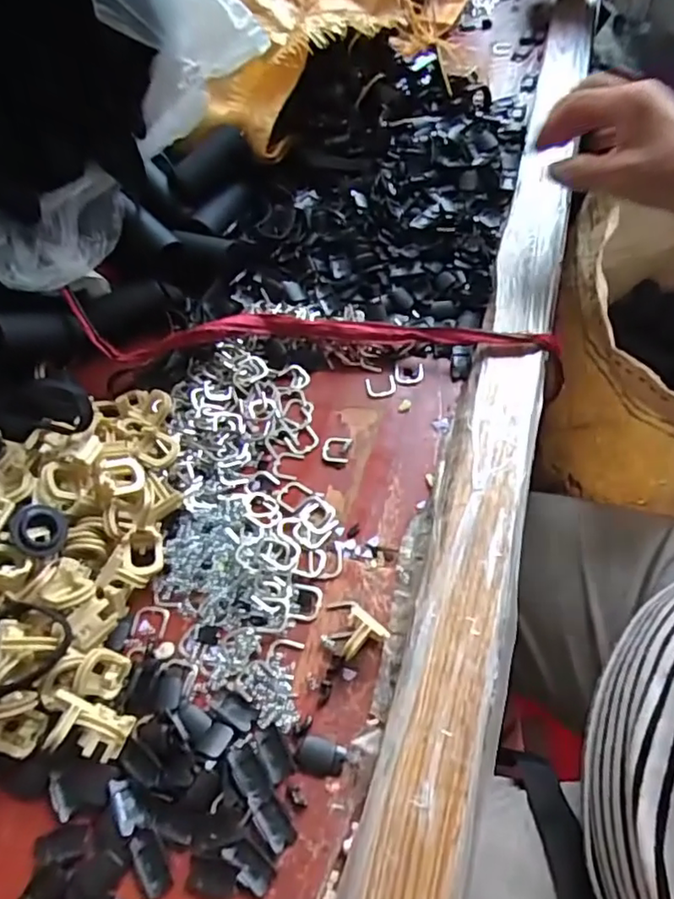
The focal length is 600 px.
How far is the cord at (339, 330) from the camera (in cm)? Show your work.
Edge pixels: (72, 311), (557, 359)
Physical size ≈ 32.6 cm
Apparent size = √((557 − 72)² + (359 − 311)²) = 487 px
Depth = focal length × physical size ÷ apparent size = 600 × 32.6 ÷ 487 = 40.2 cm
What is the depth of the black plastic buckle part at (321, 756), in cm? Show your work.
Edge pixels: (294, 756), (348, 756)
Physical size ≈ 2.5 cm
Apparent size = 348 − 294 = 54 px
Depth = focal length × physical size ÷ apparent size = 600 × 2.5 ÷ 54 = 27.8 cm
